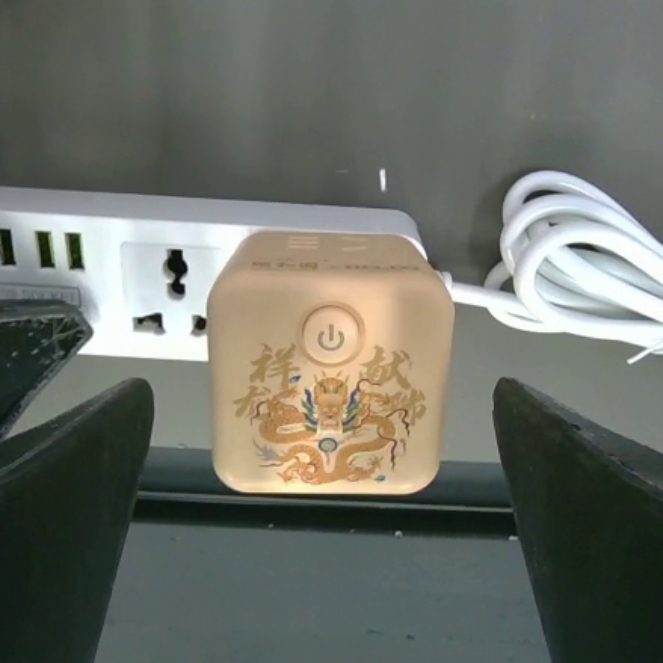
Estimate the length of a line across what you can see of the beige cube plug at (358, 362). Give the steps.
Physical size ≈ 5.5 cm
Opposite edges: (209, 361), (447, 364)
Size in the image = √((447 - 209)² + (364 - 361)²) = 238 px
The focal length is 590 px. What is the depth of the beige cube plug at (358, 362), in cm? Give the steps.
Distance from the camera = focal length × physical size / size in the image = 590 × 5.5 / 238 = 13.6 cm
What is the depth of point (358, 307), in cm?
13.2
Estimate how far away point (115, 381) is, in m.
0.240
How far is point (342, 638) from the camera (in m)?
0.292
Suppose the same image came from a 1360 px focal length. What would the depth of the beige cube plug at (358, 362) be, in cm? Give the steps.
Distance from the camera = focal length × physical size / size in the image = 1360 × 5.5 / 238 = 31.4 cm
